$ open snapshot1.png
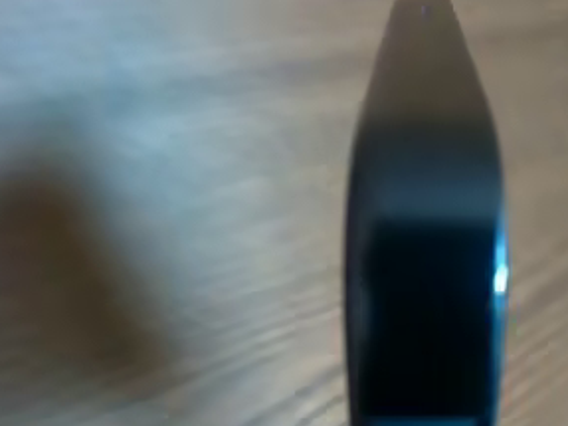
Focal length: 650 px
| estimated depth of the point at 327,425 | 9 inches. |
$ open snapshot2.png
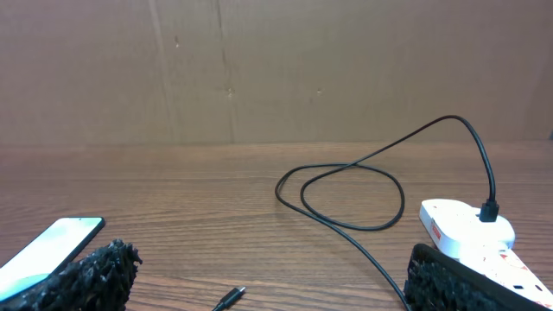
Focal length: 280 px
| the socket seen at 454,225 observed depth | 11 inches. |
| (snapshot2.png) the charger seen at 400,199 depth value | 16 inches. |
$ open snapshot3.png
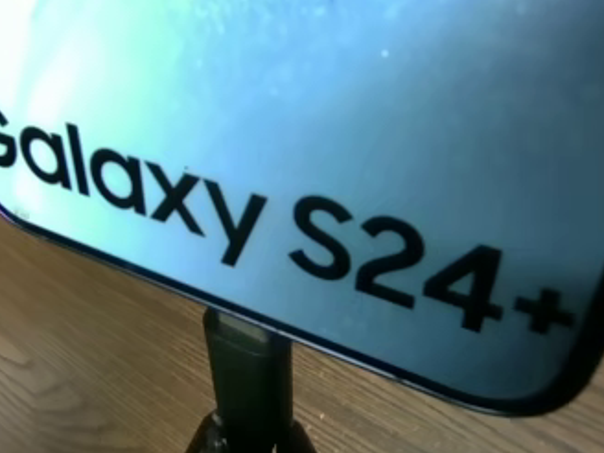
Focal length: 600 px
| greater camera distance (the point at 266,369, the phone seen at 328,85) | The point at 266,369. |
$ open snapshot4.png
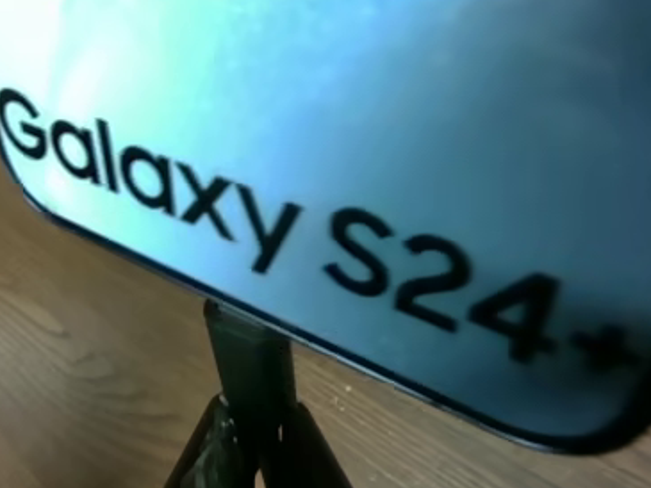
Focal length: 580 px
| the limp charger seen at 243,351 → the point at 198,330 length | 13 inches. |
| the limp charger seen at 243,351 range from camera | 3 inches. |
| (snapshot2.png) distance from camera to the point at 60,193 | 20 inches. |
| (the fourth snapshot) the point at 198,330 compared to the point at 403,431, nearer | The point at 403,431. |
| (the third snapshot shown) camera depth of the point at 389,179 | 2 inches. |
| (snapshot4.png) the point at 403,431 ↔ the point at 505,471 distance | 2 inches. |
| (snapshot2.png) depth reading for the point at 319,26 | 21 inches. |
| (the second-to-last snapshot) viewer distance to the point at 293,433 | 3 inches. |
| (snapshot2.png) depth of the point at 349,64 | 22 inches. |
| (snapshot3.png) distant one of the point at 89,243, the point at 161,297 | The point at 161,297. |
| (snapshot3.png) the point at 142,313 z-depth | 16 inches. |
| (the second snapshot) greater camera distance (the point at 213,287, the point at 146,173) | The point at 146,173. |
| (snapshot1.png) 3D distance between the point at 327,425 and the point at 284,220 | 3 inches. |
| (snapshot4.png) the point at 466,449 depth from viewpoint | 12 inches. |
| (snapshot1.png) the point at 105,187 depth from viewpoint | 8 inches. |
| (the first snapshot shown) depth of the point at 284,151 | 9 inches. |
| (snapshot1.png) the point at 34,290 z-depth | 7 inches. |
